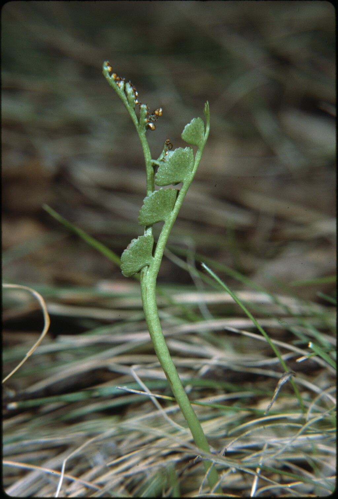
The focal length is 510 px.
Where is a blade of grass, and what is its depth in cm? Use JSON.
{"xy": [258, 328], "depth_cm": 8.6}
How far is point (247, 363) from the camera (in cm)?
11.3
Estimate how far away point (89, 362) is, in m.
0.123
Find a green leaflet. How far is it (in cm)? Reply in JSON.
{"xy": [137, 255], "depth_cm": 7.5}
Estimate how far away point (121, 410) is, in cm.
11.4
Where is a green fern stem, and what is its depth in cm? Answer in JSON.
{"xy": [172, 370], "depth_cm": 7.5}
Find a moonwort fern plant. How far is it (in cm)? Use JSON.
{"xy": [166, 213], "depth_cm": 7.6}
